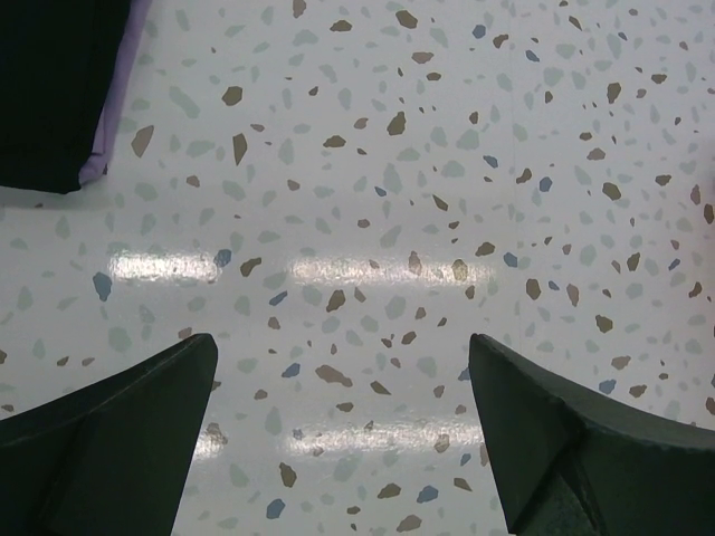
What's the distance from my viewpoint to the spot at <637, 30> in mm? 441 millimeters
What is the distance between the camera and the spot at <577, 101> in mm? 418 millimeters
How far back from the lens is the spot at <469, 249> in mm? 380 millimeters
